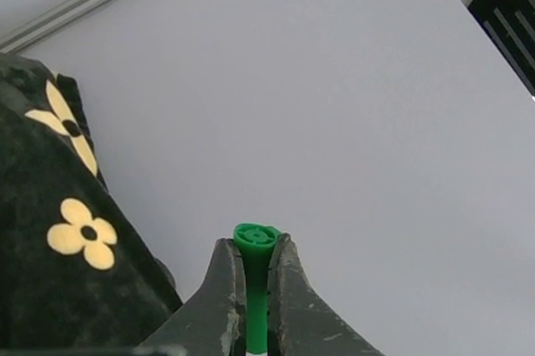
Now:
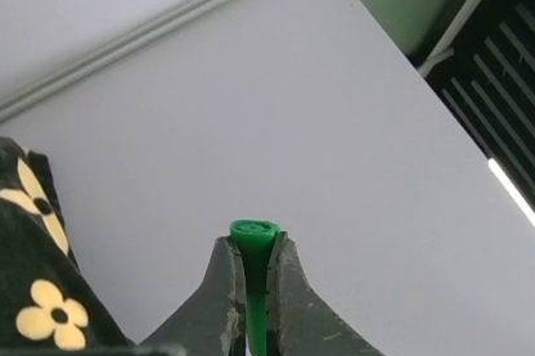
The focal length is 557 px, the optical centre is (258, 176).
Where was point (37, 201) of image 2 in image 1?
[66, 122]
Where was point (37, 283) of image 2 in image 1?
[67, 201]
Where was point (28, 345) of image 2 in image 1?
[59, 260]
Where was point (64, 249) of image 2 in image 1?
[93, 171]
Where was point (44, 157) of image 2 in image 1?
[72, 81]
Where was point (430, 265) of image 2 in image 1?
[458, 194]
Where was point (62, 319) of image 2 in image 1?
[91, 236]
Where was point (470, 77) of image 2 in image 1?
[514, 8]
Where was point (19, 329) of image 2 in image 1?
[51, 244]
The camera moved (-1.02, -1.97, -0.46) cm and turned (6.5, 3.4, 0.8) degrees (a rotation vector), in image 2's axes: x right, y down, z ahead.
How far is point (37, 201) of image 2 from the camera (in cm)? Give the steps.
In image 1: (66, 122)
Lens distortion: small
Without the rotation = (66, 122) rotated by (-6.5, -3.4, -0.8) degrees = (29, 188)
Shift in y = 188 - 201 = -13 px
Pixels from centre = 188 - 176 = 12 px
Depth = (focal length * move down - pixels from centre * move ahead) / shift = (557 * (-1.97) - 12 * (-0.46)) / (-13) = (-1097.29 - (-5.52)) / (-13) = -1091.77 / (-13) = 84.0 cm
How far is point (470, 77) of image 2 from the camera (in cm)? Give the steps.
In image 1: (514, 8)
Lens distortion: small
Without the rotation = (514, 8) rotated by (-6.5, -3.4, -0.8) degrees = (467, 75)
Shift in x = 467 - 470 = -3 px, too small to triangulate
Depth by eye ~ 288.3 cm
